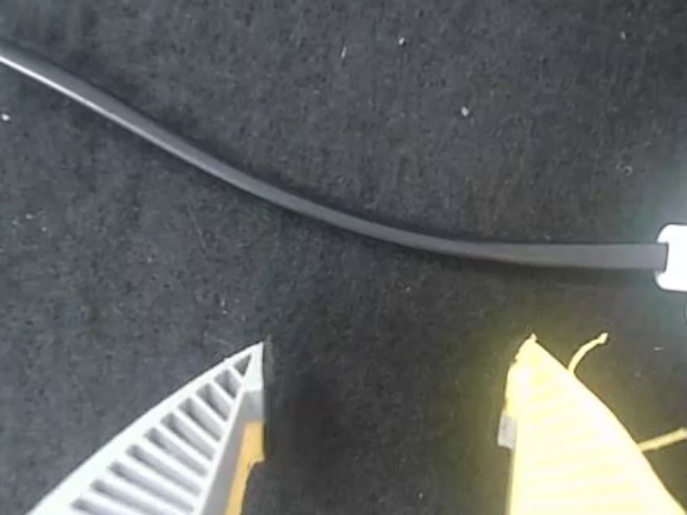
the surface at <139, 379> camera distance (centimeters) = 13
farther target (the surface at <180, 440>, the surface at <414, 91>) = surface at <414, 91>
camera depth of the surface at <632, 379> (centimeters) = 13
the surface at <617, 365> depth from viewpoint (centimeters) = 13
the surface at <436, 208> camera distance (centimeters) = 13
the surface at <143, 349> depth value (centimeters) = 13
